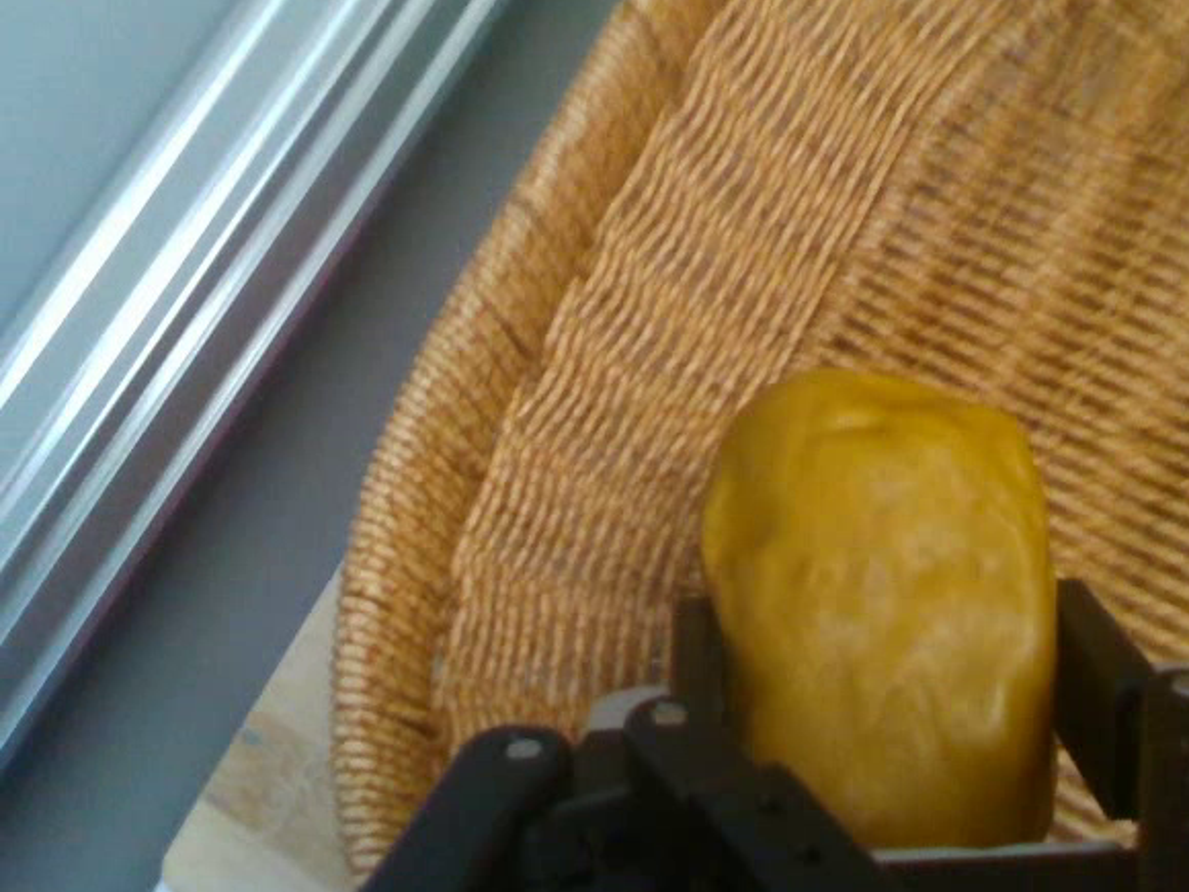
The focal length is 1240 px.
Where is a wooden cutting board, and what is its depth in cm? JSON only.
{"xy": [257, 860], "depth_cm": 28.3}
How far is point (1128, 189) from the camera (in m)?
0.280
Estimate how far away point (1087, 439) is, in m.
0.263
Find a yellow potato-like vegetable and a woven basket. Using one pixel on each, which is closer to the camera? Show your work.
Yellow potato-like vegetable: at (876, 521), depth ~ 16.1 cm
Woven basket: at (1009, 181), depth ~ 28.8 cm
Comparison: 16.1 < 28.8
Closer: yellow potato-like vegetable
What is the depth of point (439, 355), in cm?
23.6
